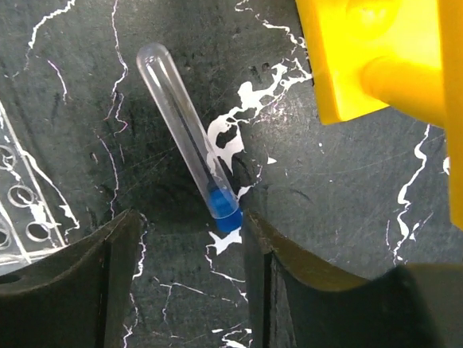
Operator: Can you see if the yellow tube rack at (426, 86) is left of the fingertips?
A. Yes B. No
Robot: B
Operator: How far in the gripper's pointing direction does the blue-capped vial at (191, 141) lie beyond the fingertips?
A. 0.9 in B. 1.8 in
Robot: A
